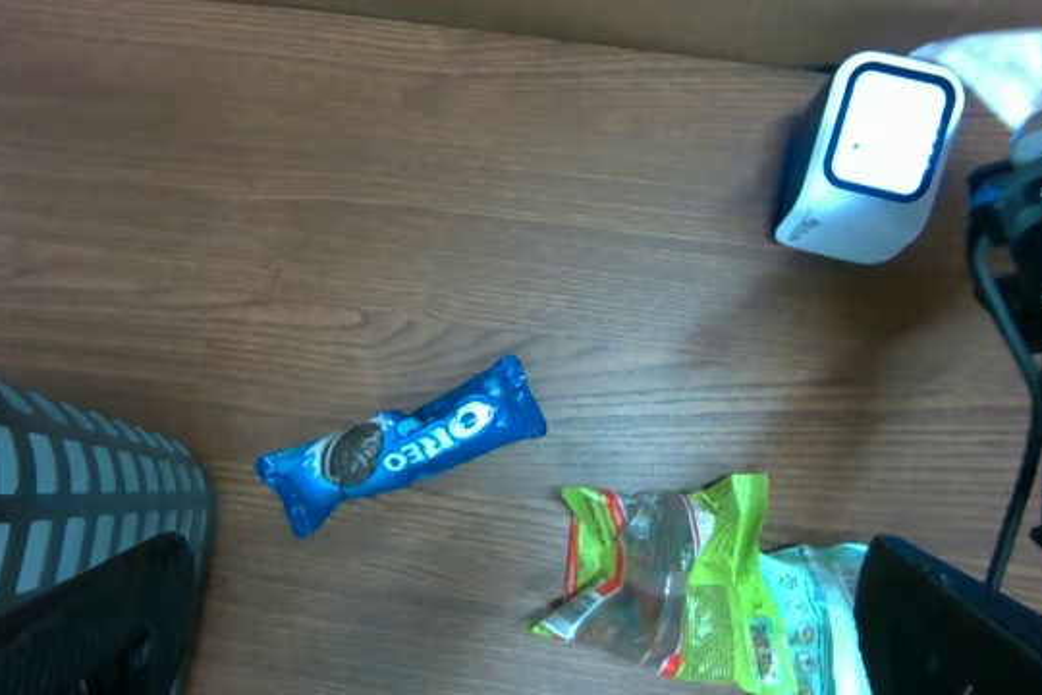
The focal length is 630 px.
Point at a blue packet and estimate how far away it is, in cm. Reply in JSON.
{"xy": [402, 446], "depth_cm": 42.6}
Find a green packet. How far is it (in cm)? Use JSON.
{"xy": [718, 614], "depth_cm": 40.4}
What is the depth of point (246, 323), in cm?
47.4
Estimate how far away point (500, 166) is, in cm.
50.0
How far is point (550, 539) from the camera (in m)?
0.444
